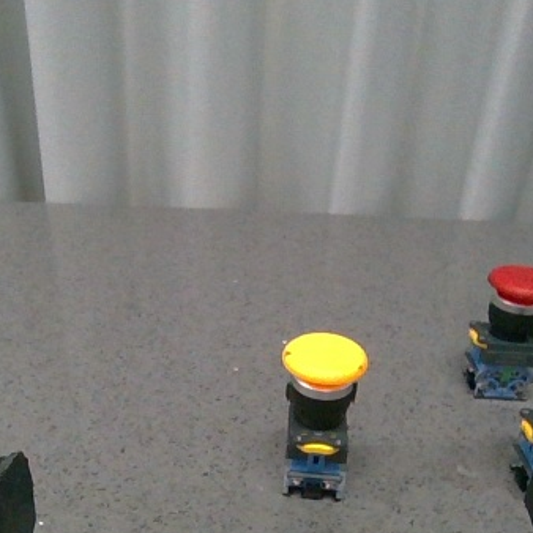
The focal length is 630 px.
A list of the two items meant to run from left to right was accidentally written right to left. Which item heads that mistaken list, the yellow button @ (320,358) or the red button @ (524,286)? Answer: the red button
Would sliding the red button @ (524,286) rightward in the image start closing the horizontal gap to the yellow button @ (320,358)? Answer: no
